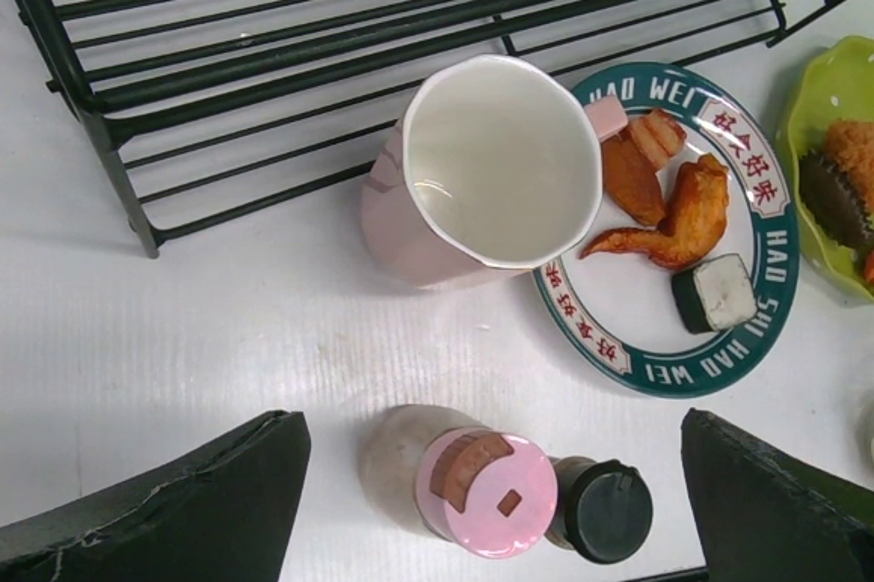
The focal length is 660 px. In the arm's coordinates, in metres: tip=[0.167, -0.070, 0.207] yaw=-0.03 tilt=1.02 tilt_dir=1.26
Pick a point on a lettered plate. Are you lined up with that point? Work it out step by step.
Lettered plate: pixel (607, 290)
Where the gripper would land if it went straight down: (337, 412)
Error right in the picture: about 0.152 m
Error up in the picture: about 0.071 m
Picture right, in the arm's axes = (cos(yaw), sin(yaw)) = (cos(-0.03), sin(-0.03)) = (1.000, -0.030)
Picture up, in the arm's axes = (-sin(yaw), cos(yaw)) = (0.030, 1.000)
Move = error right * picture right + error up * picture up = 0.152 * (1.000, -0.030) + 0.071 * (0.030, 1.000) = (0.154, 0.066) m
Target = tip + move = (0.167, -0.070) + (0.154, 0.066) = (0.321, -0.004) m
Distance to move = sqrt(0.154^2 + 0.066^2) = 0.168 m
Lined up (within 0.02 m)? 0.168 >= 0.02, so no
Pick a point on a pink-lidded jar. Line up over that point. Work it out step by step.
Pink-lidded jar: pixel (455, 478)
Where the gripper would land if it went straight down: (337, 412)
Error right in the picture: about 0.025 m
Error up in the picture: about -0.023 m
Picture right, in the arm's axes = (cos(yaw), sin(yaw)) = (cos(-0.03), sin(-0.03)) = (1.000, -0.030)
Picture up, in the arm's axes = (-sin(yaw), cos(yaw)) = (0.030, 1.000)
Move = error right * picture right + error up * picture up = 0.025 * (1.000, -0.030) + (-0.023) * (0.030, 1.000) = (0.024, -0.024) m
Target = tip + move = (0.167, -0.070) + (0.024, -0.024) = (0.191, -0.094) m
Distance to move = sqrt(0.024^2 + (-0.024)^2) = 0.034 m
Lined up before the move (within 0.02 m)? 0.034 >= 0.02, so no
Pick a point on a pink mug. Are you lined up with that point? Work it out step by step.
Pink mug: pixel (482, 187)
Where the gripper would land if it went straight down: (337, 412)
Error right in the picture: about 0.058 m
Error up in the picture: about 0.108 m
Picture right, in the arm's axes = (cos(yaw), sin(yaw)) = (cos(-0.03), sin(-0.03)) = (1.000, -0.030)
Picture up, in the arm's axes = (-sin(yaw), cos(yaw)) = (0.030, 1.000)
Move = error right * picture right + error up * picture up = 0.058 * (1.000, -0.030) + 0.108 * (0.030, 1.000) = (0.061, 0.106) m
Target = tip + move = (0.167, -0.070) + (0.061, 0.106) = (0.228, 0.036) m
Distance to move = sqrt(0.061^2 + 0.106^2) = 0.122 m
Lined up (within 0.02 m)? 0.122 >= 0.02, so no
